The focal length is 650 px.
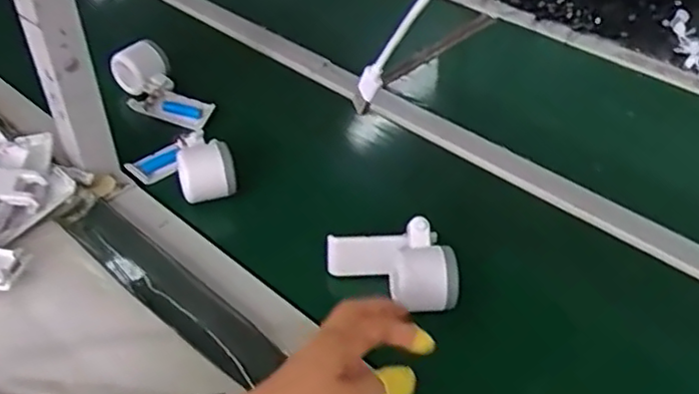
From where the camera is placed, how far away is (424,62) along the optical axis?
1.006m

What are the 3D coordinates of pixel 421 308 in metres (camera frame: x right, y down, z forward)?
(0.065, 0.100, 0.589)

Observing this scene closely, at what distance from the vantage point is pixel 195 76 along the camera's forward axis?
1.214 meters

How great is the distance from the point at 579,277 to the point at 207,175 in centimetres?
43.0

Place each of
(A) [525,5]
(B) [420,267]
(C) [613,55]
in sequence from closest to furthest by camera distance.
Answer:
1. (B) [420,267]
2. (C) [613,55]
3. (A) [525,5]

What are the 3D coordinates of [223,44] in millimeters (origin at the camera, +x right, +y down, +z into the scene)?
(-214, -259, 1114)

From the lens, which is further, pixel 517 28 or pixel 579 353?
pixel 517 28

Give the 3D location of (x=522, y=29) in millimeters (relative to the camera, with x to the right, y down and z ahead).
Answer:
(266, -258, 1014)

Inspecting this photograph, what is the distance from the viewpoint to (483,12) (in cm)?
107.3

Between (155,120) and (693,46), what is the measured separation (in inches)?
30.29

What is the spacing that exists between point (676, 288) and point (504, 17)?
533mm

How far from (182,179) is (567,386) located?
1.609 feet

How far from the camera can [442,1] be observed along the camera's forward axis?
105.4cm

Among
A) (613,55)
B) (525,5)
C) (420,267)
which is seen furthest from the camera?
(525,5)

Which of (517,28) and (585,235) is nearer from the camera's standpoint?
(585,235)

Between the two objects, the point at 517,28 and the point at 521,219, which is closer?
the point at 521,219

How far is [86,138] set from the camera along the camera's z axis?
82.9 centimetres

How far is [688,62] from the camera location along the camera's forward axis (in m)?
0.938

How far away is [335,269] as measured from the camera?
617 millimetres

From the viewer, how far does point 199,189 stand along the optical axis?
73.7 centimetres

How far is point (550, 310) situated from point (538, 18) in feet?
1.669

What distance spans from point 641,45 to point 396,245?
23.98 inches

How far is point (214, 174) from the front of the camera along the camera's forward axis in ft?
2.403
